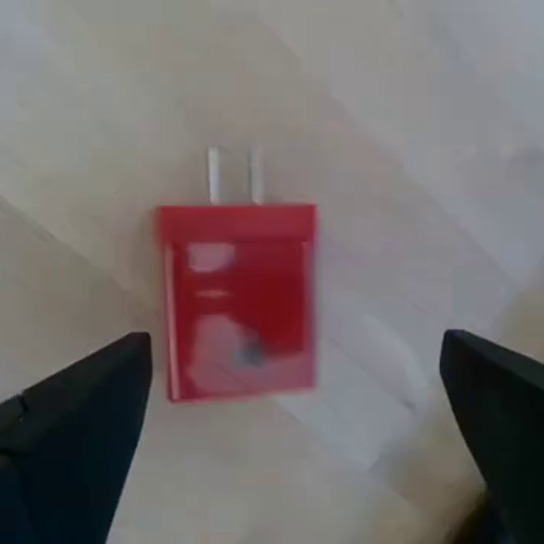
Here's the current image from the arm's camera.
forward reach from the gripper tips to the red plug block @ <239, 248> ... 1.9 inches
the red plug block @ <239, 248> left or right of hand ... Left
